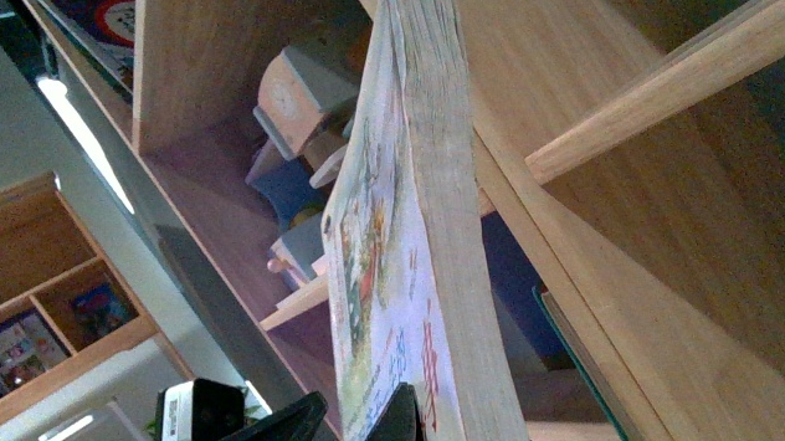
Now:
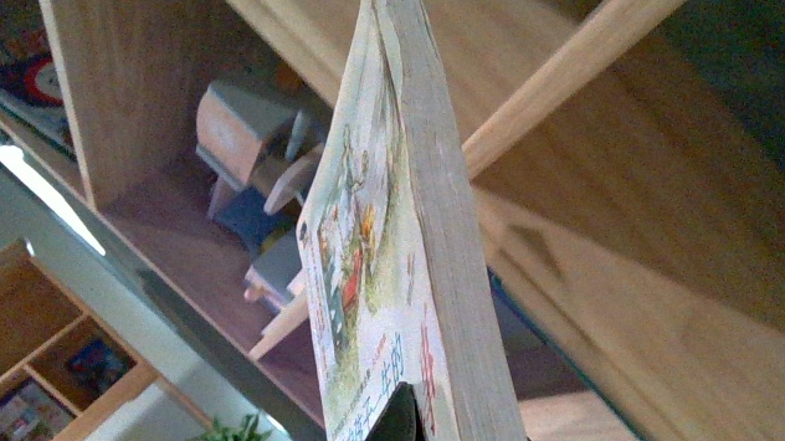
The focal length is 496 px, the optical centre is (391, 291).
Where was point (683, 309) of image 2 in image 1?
[721, 354]
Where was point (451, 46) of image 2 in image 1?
[543, 51]
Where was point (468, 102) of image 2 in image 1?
[551, 108]
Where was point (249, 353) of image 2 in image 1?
[259, 323]
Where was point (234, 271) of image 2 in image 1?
[261, 240]
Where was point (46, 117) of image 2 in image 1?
[110, 54]
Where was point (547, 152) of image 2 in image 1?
[617, 172]
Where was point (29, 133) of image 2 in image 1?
[89, 68]
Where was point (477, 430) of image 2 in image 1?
on the gripper
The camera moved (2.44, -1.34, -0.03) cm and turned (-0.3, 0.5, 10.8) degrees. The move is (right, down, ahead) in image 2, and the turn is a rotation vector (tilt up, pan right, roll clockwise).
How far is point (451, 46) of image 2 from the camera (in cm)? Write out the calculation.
In image 1: (543, 51)
Lens distortion: small
Corrected for the turn = (543, 51) rotated by (0.3, -0.5, -10.8) degrees = (491, 24)
Parallax in x = 491 - 451 = 40 px
Pixels from centre = 491 - 391 = 100 px
Depth = (focal length · move right - pixels from centre · move ahead) / parallax = (496 · 2.44 - 100 · (-0.03)) / 40 = (1210.24 - (-3)) / 40 = 1213.24 / 40 = 30.3 cm
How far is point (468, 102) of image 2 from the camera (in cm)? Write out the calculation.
In image 1: (551, 108)
Lens distortion: small
Corrected for the turn = (551, 108) rotated by (0.3, -0.5, -10.8) degrees = (509, 79)
Parallax in x = 509 - 468 = 41 px
Pixels from centre = 509 - 391 = 118 px
Depth = (focal length · move right - pixels from centre · move ahead) / parallax = (496 · 2.44 - 118 · (-0.03)) / 41 = (1210.24 - (-3.54)) / 41 = 1213.78 / 41 = 29.6 cm
